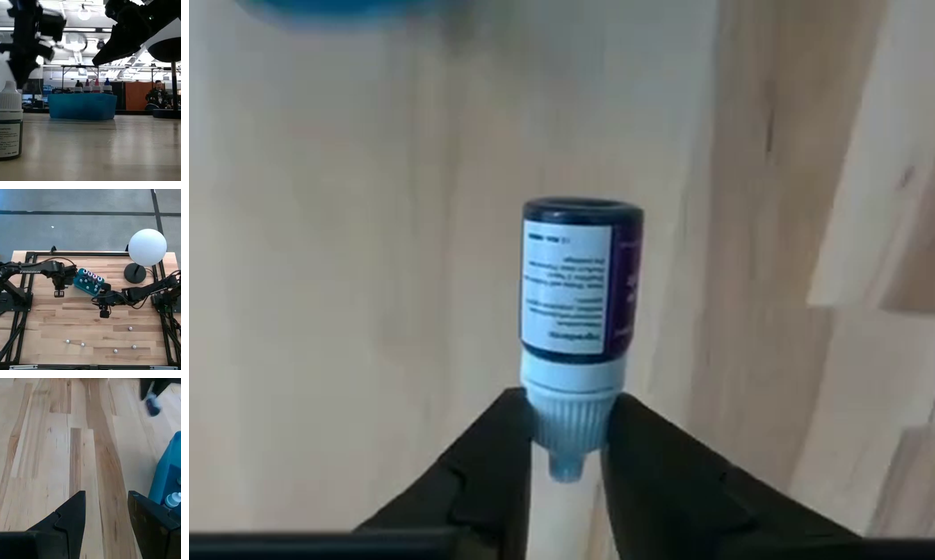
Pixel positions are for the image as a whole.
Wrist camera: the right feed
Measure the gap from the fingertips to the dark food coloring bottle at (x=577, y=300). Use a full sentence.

The separation between the fingertips and the dark food coloring bottle at (x=577, y=300) measures 3 centimeters.

